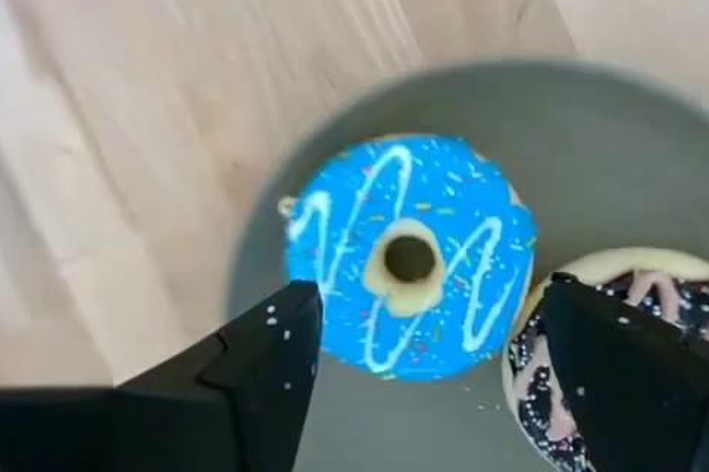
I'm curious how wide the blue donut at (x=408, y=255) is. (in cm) The blue donut at (x=408, y=255): about 8.3 centimeters.
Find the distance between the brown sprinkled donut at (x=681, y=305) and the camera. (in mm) Roughly 147 millimeters.
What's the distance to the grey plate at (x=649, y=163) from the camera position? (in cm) About 16.1 centimeters from the camera.
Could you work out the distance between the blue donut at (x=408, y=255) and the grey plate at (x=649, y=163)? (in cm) 8.8 centimeters
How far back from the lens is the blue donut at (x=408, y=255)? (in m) It's roughly 0.161 meters from the lens.
